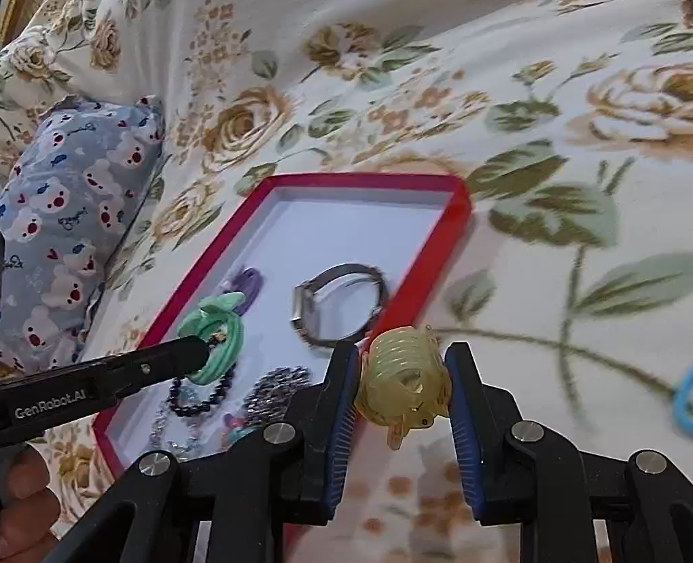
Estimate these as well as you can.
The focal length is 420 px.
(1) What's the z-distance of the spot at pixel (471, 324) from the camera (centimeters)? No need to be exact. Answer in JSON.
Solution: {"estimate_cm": 21}
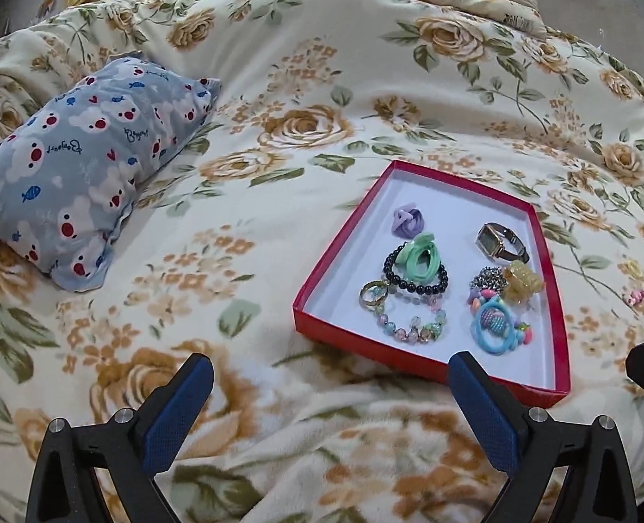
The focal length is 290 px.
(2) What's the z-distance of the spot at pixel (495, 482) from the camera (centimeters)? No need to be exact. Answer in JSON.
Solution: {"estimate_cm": 11}
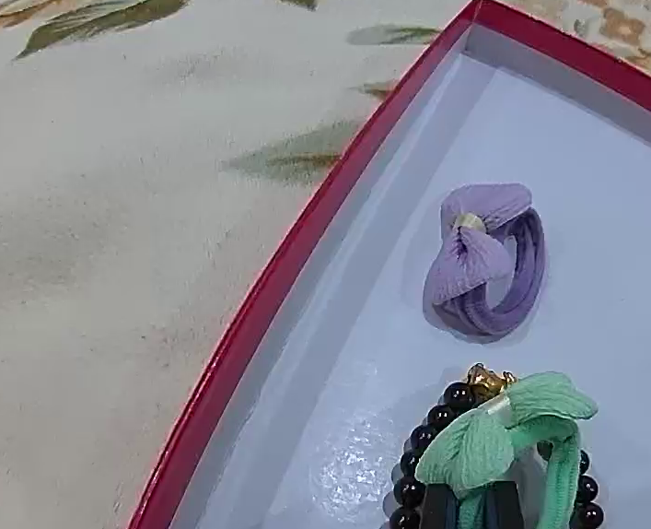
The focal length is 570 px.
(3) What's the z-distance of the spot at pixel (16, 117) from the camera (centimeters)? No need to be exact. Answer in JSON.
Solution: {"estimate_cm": 22}
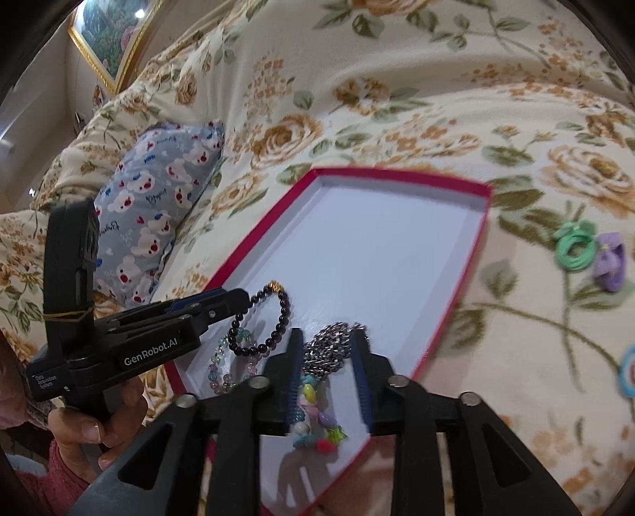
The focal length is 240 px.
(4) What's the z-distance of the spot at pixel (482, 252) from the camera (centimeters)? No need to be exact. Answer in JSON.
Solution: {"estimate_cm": 16}
